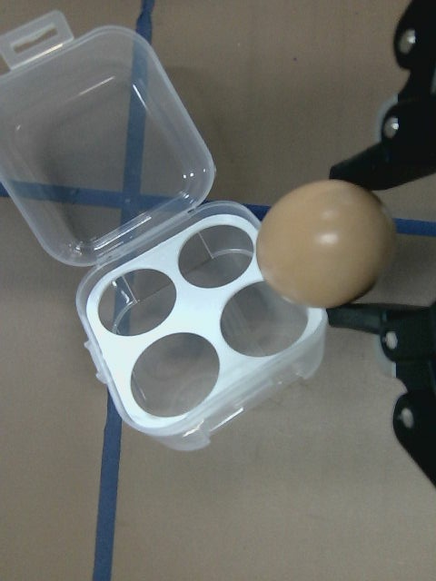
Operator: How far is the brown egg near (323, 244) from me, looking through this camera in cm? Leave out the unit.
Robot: 12.9
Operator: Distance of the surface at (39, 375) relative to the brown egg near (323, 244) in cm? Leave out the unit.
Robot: 19.4
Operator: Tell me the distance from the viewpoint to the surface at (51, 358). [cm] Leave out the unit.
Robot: 24.9
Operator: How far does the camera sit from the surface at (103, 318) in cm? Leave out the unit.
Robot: 25.2
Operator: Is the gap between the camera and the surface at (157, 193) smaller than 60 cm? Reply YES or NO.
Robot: YES
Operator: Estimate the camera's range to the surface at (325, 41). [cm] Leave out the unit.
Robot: 27.9
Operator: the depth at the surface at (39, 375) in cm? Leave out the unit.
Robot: 24.8
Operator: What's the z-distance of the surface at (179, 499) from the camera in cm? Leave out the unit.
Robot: 25.1
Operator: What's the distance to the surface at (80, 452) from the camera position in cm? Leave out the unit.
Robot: 24.8
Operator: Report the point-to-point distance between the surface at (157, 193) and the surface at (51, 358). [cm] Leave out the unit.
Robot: 11.8
